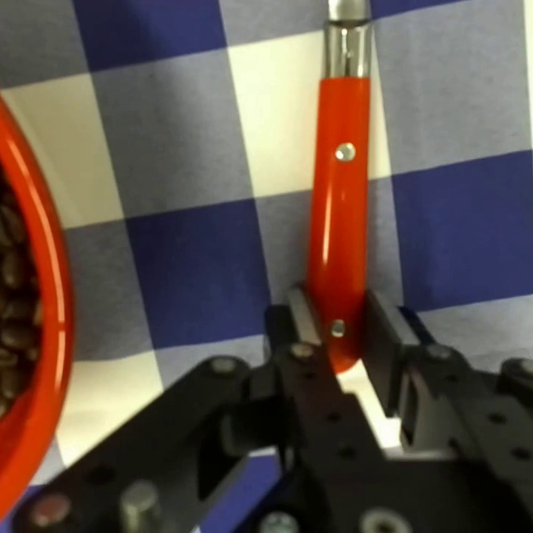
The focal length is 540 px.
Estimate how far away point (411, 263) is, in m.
0.166
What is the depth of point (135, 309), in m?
0.174
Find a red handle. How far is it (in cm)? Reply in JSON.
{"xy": [340, 208], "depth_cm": 15.3}
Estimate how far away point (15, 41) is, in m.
0.157
